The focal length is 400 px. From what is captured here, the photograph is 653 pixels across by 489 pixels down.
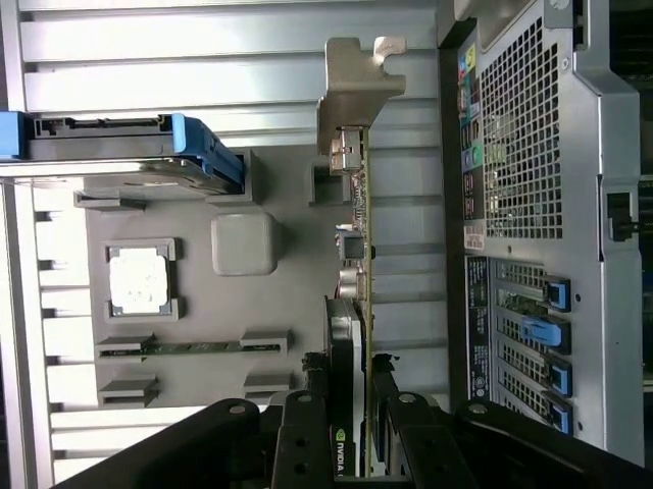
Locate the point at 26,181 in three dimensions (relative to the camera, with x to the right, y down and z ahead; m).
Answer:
(-0.143, -0.032, 0.190)

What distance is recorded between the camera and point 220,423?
9.3 cm

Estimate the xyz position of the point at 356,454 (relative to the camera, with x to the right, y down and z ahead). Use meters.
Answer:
(0.010, 0.069, 0.134)

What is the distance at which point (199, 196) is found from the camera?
0.292 m

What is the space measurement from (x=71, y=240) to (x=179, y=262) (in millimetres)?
96

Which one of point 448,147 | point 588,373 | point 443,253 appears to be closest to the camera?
point 588,373

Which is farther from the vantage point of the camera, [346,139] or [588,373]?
[588,373]

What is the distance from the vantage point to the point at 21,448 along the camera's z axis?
1.105 ft

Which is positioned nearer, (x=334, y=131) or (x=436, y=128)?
(x=334, y=131)

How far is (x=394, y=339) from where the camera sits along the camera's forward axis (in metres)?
0.335

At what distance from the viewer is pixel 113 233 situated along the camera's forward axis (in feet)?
1.047

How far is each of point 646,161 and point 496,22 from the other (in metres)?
0.171

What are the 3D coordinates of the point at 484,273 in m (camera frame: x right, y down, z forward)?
(0.125, 0.019, 0.315)

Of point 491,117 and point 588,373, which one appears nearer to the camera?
point 588,373

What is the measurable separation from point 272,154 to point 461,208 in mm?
155

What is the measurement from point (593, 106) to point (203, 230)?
265mm

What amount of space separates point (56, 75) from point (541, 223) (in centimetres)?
37.7

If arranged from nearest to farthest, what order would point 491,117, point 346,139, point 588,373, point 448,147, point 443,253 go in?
point 346,139 → point 588,373 → point 491,117 → point 448,147 → point 443,253

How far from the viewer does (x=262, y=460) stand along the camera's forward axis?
0.318 feet

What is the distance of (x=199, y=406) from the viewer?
13.02 inches

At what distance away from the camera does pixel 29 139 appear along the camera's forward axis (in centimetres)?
17.1

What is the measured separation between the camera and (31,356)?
335mm

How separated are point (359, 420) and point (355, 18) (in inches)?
12.15
